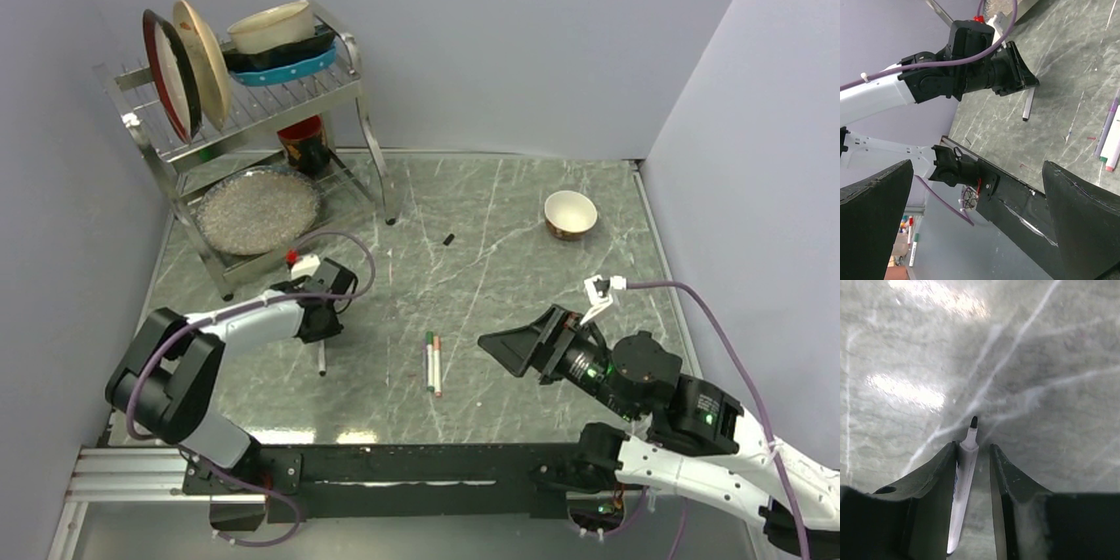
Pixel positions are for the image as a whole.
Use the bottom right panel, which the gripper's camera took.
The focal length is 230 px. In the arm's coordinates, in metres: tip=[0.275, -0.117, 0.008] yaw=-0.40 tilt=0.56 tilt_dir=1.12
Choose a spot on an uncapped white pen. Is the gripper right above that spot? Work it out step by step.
Uncapped white pen: at (963, 484)
Going straight down, the gripper lands at: (973, 448)
Gap right in the image ≈ -0.007 m
Gap up in the image ≈ -0.029 m
Image right, in the arm's axes = (cos(yaw), sin(yaw)) = (cos(-0.40), sin(-0.40)) = (0.921, -0.389)
Image up, in the arm's axes = (-sin(yaw), cos(yaw)) = (0.389, 0.921)
Move = gap right · image right + gap up · image up = -0.007 · (0.921, -0.389) + (-0.029) · (0.389, 0.921) = (-0.018, -0.024) m
Goal = tip + move = (0.275, -0.117) + (-0.018, -0.024) = (0.257, -0.141) m
Distance to move = √((-0.018)² + (-0.024)²) = 0.030 m
Lined up (within 0.02 m)? 0.030 ≥ 0.02, so no
